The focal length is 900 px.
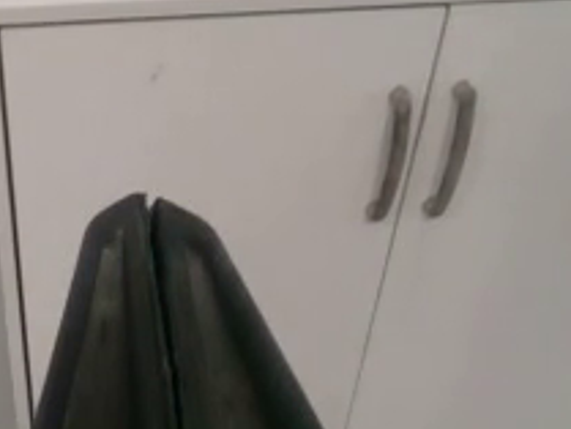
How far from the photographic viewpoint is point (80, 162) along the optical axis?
1.949 ft

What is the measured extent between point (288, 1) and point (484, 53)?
0.450ft

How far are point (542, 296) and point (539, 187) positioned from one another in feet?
0.363

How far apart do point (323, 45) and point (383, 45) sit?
39 millimetres

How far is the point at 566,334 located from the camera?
806mm

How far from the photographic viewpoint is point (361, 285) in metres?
0.724

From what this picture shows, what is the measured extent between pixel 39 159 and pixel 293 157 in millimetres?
171

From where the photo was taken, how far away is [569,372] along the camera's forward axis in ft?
2.748

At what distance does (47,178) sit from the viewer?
1.951ft

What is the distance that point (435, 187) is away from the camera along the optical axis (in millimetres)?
682

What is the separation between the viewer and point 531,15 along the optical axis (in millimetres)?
615

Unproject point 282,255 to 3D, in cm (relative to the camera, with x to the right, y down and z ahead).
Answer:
(-0.5, 3.1, 68.7)

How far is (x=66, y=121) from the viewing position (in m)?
0.572

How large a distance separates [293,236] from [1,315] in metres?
0.514

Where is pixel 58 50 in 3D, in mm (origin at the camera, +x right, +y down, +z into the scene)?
(-137, -100, 542)

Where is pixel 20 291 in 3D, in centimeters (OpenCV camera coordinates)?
(-19.3, 5.5, 64.2)

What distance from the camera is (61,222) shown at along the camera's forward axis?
0.617 metres

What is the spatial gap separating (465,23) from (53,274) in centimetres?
31.9
